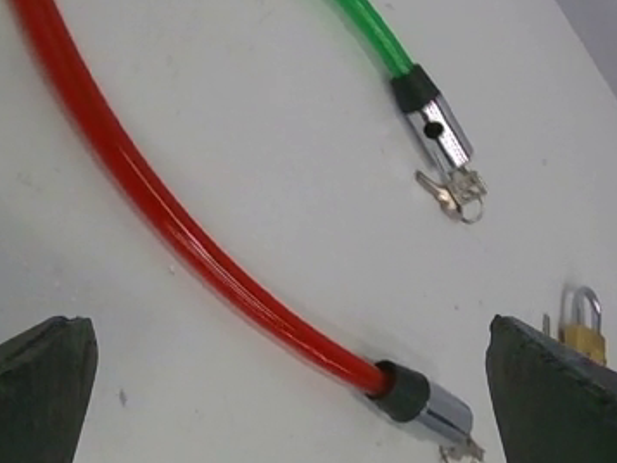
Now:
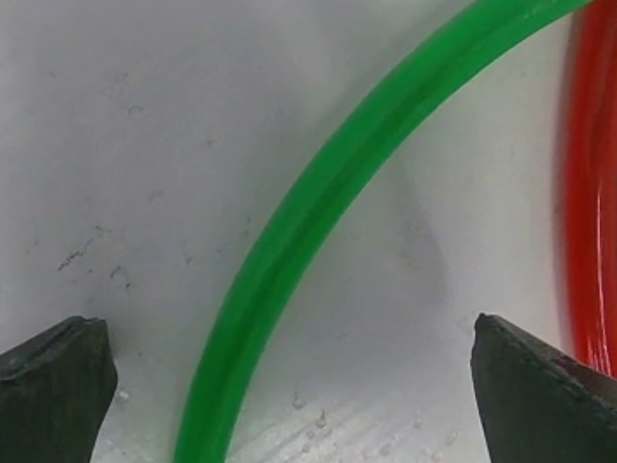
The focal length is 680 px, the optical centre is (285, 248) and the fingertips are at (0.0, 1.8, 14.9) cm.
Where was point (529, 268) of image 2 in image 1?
[51, 129]
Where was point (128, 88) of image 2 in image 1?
out of view
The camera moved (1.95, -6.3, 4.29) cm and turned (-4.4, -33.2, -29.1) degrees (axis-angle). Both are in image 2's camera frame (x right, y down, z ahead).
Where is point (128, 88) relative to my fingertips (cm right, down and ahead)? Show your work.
Same point in image 1: out of view, so can't triangulate
Depth by eye ≈ 14.5 cm
Right of the camera = (x - centre x) × depth / focal length = (128 - 285) × 14.5 / 680 = -3.3 cm
Down from the camera = (y - centre y) × depth / focal length = (88 - 248) × 14.5 / 680 = -3.4 cm
Offset = (right, down, depth) - fingertips = (-3.3, -3.4, 14.5) - (0.0, 1.8, 14.9) = (-3.3, -5.2, -0.4) cm
Would the fingertips close on that exact spot? no
